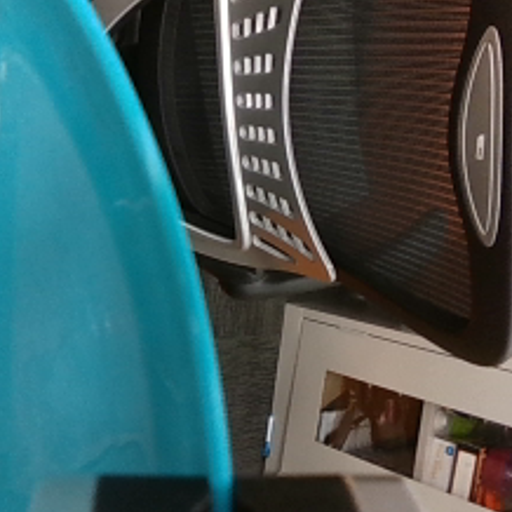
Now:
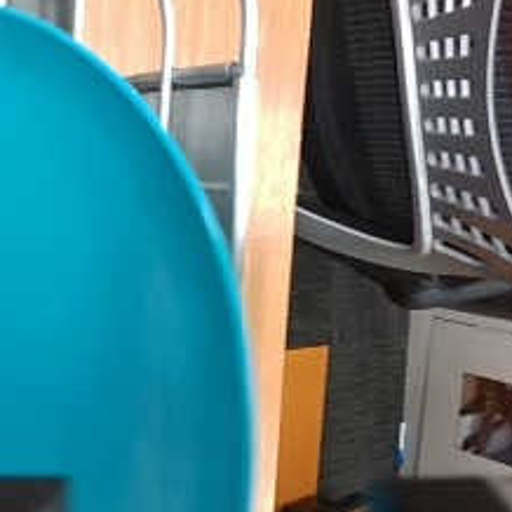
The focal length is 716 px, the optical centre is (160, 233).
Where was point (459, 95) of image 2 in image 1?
[263, 106]
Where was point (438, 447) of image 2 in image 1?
[300, 441]
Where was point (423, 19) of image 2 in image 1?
[240, 38]
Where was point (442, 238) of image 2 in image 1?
[258, 234]
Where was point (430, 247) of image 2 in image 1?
[250, 243]
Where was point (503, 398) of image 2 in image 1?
[365, 397]
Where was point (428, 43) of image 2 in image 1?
[242, 59]
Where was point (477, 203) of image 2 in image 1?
[280, 203]
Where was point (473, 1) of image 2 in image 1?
[276, 23]
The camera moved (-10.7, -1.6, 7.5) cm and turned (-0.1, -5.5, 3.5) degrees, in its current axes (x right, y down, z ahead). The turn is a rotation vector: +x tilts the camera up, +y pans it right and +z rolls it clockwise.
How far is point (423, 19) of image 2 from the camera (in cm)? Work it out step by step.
Same point in image 1: (240, 38)
Lens distortion: small
Without the rotation = (240, 38) rotated by (0.1, 5.5, -3.5) degrees = (298, 27)
Parallax in x = 298 - 423 = -125 px
Pixels from centre = 298 - 160 = 138 px
Depth = (focal length · move right - pixels from centre · move ahead) / parallax = (716 · (-10.7) - 138 · 7.5) / (-125) = (-7661.2 - 1035) / (-125) = -8696.2 / (-125) = 69.6 cm
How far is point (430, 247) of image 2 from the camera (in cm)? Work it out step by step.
Same point in image 1: (250, 243)
Lens distortion: small
Without the rotation = (250, 243) rotated by (0.1, 5.5, -3.5) degrees = (321, 234)
Parallax in x = 321 - 430 = -109 px
Pixels from centre = 321 - 160 = 161 px
Depth = (focal length · move right - pixels from centre · move ahead) / parallax = (716 · (-10.7) - 161 · 7.5) / (-109) = (-7661.2 - 1207.5) / (-109) = -8868.7 / (-109) = 81.4 cm
